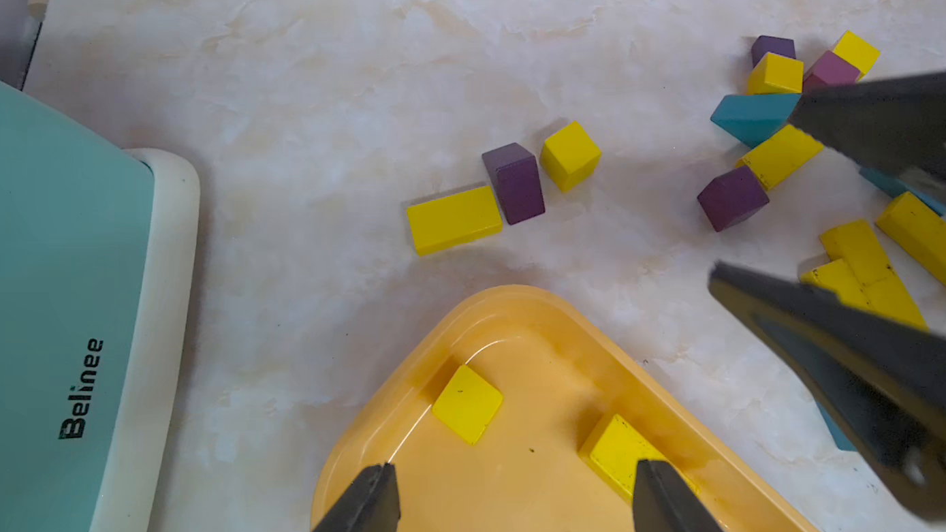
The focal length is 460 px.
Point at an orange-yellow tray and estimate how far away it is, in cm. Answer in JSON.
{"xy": [500, 501], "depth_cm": 26.3}
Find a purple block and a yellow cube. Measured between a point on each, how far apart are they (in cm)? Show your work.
Purple block: pixel (513, 166), depth ~ 30.9 cm
Yellow cube: pixel (468, 404), depth ~ 25.2 cm
Difference in the image plane ~ 13.3 cm
Depth difference = 30.9 - 25.2 = 5.7 cm
Total distance = sqrt(difference in the image plane**2 + depth difference**2) = sqrt(13.3**2 + 5.7**2) = 14.5 cm
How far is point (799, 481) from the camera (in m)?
0.28
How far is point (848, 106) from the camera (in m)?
0.15
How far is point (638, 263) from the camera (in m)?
0.32
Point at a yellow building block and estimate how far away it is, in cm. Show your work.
Position in the image: (572, 154)
Edges: (553, 135), (586, 177)
Apparent size = sqrt((586 - 553)**2 + (177 - 135)**2) = 53 px
Real size ~ 3.6 cm
Distance from the camera = focal length * real size / apparent size = 460 * 3.6 / 53 = 31.2 cm
